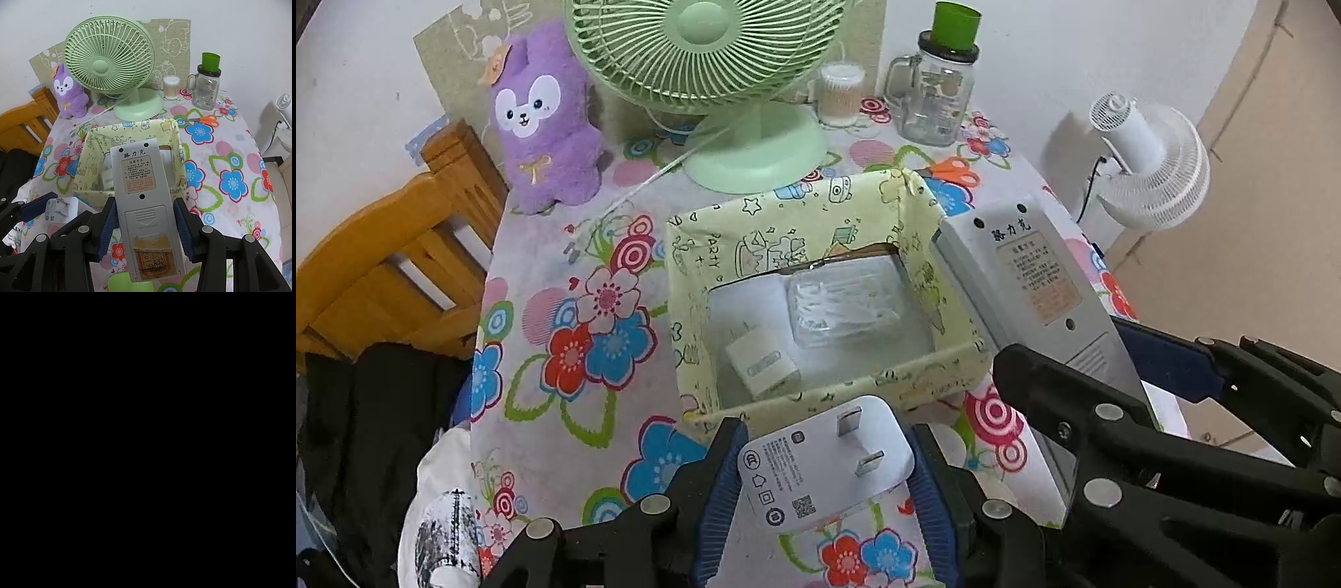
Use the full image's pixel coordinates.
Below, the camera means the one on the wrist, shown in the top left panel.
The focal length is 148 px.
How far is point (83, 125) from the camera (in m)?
0.47
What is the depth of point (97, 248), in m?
0.07
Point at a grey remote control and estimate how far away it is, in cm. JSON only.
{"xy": [144, 191], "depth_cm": 11.5}
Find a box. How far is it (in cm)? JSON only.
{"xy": [170, 127], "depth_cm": 30.3}
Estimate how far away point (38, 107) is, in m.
0.49
